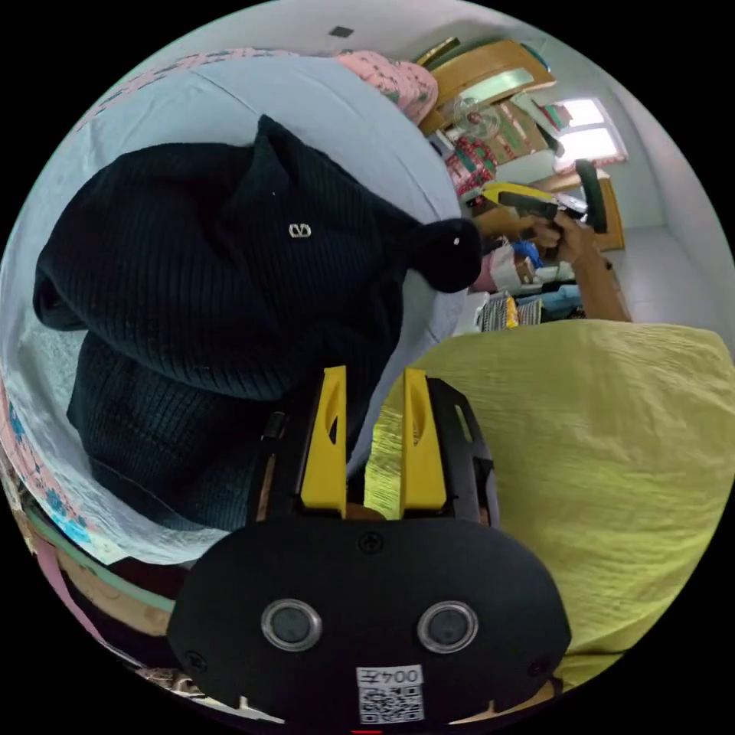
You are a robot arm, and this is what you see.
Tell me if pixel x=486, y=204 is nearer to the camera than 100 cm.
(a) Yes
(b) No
(b)
